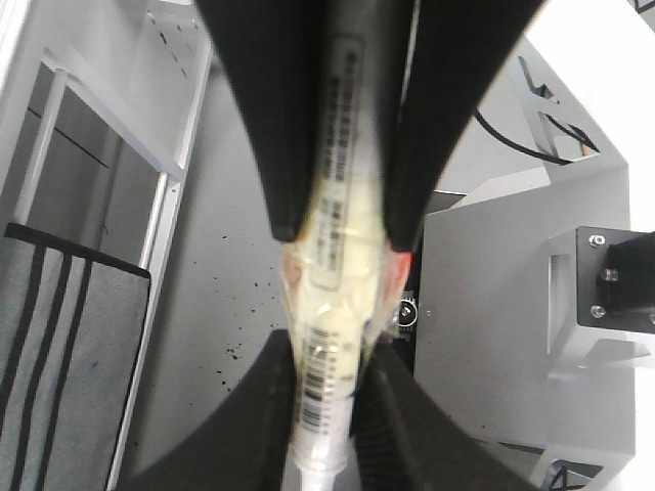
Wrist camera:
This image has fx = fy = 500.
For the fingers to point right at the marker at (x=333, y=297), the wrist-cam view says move up.
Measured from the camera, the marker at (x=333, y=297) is 9 cm away.
